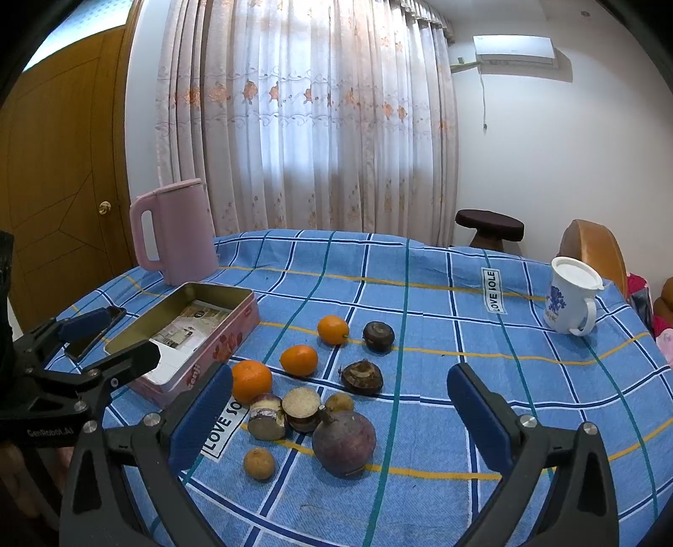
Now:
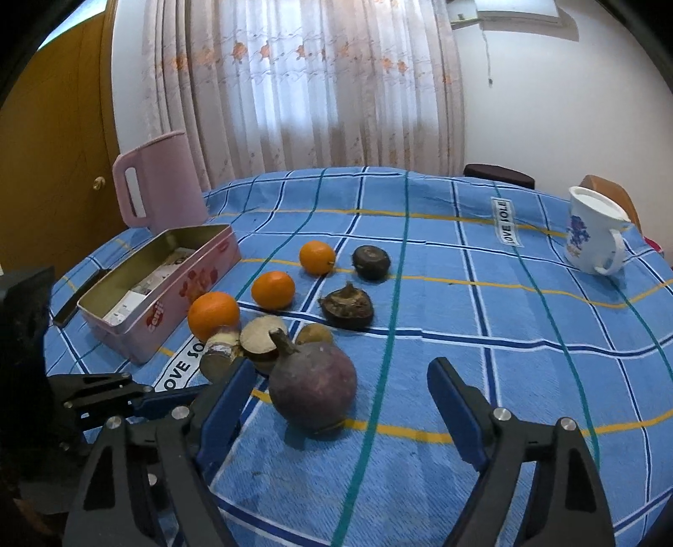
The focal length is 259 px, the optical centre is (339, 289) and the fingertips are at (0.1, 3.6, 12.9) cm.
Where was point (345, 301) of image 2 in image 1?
[362, 375]
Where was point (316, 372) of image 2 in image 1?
[352, 435]
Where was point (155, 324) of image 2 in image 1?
[193, 383]
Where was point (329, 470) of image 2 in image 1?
[357, 500]
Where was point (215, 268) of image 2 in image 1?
[240, 332]
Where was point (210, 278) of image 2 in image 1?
[237, 340]
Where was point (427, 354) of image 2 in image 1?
[423, 416]
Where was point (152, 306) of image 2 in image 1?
[191, 368]
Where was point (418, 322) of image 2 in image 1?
[417, 390]
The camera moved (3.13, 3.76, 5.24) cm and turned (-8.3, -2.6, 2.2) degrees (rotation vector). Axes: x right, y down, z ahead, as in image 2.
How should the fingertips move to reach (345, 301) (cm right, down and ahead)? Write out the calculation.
Same point in image 1: (362, 375)
Lens distortion: too large to triangulate
Depth by eye ≈ 19.9 cm
Right of the camera = (x - centre x) · depth / focal length = (345 - 339) · 19.9 / 259 = 0.5 cm
Down from the camera = (y - centre y) · depth / focal length = (301 - 289) · 19.9 / 259 = 0.9 cm
From the fingertips = (right, down, depth) - fingertips = (0.5, 0.9, 19.9) - (0.1, 3.6, 12.9) = (0.4, -2.7, 7.0) cm
Would the fingertips close on that exact spot? no
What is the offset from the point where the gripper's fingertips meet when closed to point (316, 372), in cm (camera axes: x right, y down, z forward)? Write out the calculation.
Same point in image 1: (352, 435)
Lens distortion: noticeable, but triangulation still works here
Corrected for the turn = (352, 435) rotated by (8.3, 2.6, -2.2) degrees = (367, 389)
Disparity in x = 367 - 316 = 51 px
Pixels from centre = 367 - 339 = 28 px
Depth = (focal length · move right - pixels from centre · move ahead) / disparity = (259 · 3.13 - 28 · 5.24) / 51 = (810.67 - 146.72) / 51 = 663.95 / 51 = 13.0 cm
Right of the camera = (x - centre x) · depth / focal length = (316 - 339) · 13.0 / 259 = -1.2 cm
Down from the camera = (y - centre y) · depth / focal length = (372 - 289) · 13.0 / 259 = 4.2 cm
From the fingertips = (right, down, depth) - fingertips = (-1.2, 4.2, 13.0) - (0.1, 3.6, 12.9) = (-1.3, 0.6, 0.1) cm
Would the fingertips close on that exact spot? yes
